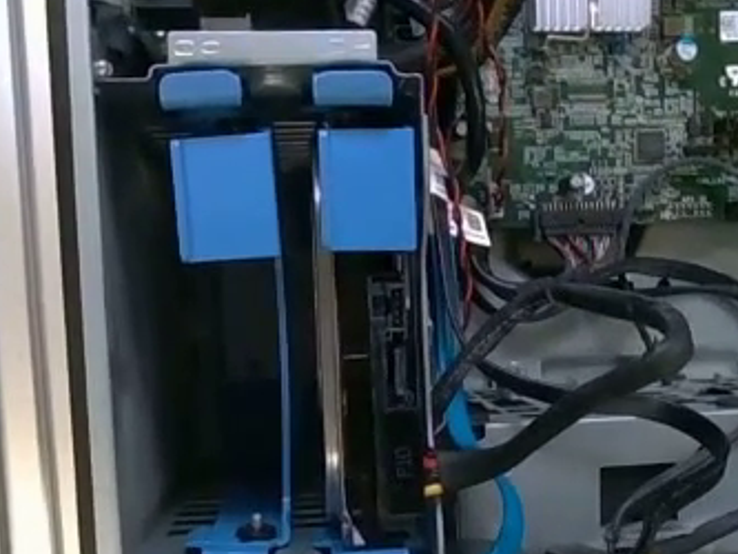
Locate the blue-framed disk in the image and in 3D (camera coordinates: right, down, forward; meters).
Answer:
(384, 393), at (0.003, 0.026, 0.193)

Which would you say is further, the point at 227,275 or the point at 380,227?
the point at 227,275

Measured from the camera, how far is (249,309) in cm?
32.7

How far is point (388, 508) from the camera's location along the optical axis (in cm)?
19.0

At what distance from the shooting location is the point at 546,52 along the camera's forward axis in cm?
33.3

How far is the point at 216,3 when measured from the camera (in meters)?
0.314

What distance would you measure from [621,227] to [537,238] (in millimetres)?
32

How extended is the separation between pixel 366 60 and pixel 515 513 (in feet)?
0.351

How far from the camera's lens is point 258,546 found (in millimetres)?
205

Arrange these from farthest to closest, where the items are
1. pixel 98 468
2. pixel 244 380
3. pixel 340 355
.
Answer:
pixel 244 380 → pixel 340 355 → pixel 98 468

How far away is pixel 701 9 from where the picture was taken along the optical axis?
341mm

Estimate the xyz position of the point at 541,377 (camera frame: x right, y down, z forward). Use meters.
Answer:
(0.068, 0.040, 0.340)

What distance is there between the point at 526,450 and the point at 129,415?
89mm

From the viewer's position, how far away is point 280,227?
191 millimetres

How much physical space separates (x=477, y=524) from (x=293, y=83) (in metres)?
0.115

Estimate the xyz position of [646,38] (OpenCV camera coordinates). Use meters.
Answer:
(0.105, -0.090, 0.339)

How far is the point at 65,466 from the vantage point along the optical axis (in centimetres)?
33.7
